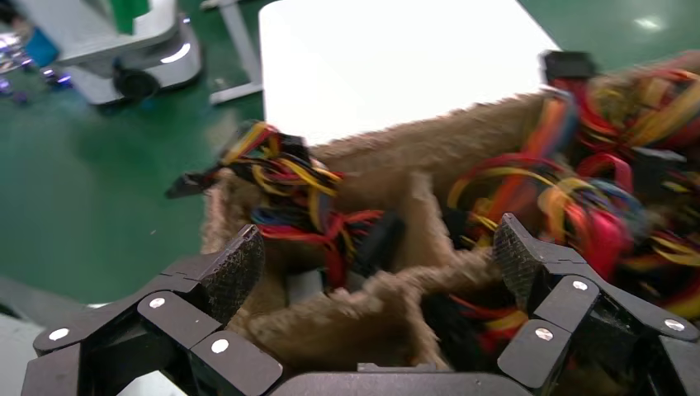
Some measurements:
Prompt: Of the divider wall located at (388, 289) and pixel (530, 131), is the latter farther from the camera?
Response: yes

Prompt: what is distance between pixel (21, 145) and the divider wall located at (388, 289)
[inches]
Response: 96.5 in

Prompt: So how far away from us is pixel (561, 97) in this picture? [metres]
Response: 0.219 m

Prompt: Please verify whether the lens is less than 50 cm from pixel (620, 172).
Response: yes

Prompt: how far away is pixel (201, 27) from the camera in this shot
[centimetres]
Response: 219.9 cm

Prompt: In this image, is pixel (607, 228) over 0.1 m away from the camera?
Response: yes

